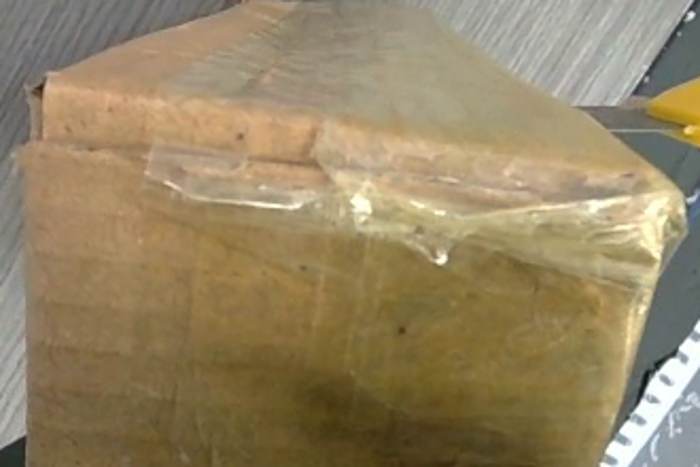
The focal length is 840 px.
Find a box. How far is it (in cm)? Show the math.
Position in the image: (344, 270)
Edge pixels: (28, 393), (620, 393)
Span in pixels = 620 - 28 = 592 px
Actual span ≈ 5.1 cm
Depth = focal length × actual span / span in pixels = 840 × 5.1 / 592 = 7.2 cm
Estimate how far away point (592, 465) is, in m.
0.07
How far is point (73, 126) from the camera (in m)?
0.06
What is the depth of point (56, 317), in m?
0.07
